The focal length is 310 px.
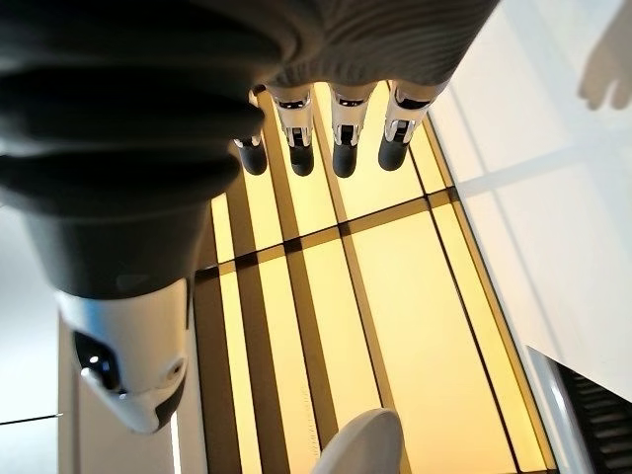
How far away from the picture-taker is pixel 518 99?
0.239m

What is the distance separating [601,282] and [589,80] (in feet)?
0.459

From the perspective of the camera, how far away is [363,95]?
0.387 ft

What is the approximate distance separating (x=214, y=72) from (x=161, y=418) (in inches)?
3.46

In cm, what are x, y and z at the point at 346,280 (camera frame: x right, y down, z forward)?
(10.2, 6.6, 70.7)

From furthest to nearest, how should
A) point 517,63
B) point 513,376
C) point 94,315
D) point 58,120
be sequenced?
point 513,376
point 517,63
point 94,315
point 58,120

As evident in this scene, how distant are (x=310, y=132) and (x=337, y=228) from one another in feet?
1.906

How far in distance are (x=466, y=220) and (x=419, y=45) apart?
2.126ft

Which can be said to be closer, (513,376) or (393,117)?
(393,117)

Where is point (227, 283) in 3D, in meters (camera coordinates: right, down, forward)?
(-0.189, 0.082, 0.800)

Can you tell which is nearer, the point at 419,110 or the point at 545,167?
the point at 419,110

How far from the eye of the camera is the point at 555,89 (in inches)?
7.51

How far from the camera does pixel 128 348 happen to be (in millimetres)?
72

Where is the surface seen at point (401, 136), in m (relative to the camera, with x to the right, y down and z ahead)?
(0.047, -0.054, 0.146)

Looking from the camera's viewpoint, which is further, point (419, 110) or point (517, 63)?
point (517, 63)

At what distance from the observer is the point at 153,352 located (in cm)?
7.5

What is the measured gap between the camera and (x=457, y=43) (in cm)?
7.3

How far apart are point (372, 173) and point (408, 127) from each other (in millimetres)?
611

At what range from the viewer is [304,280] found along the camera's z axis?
0.744m

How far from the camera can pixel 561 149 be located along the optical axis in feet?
0.685

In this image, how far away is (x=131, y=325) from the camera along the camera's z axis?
2.73 inches

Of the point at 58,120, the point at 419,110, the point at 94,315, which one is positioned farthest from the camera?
the point at 419,110

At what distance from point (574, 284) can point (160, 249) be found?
0.328 metres
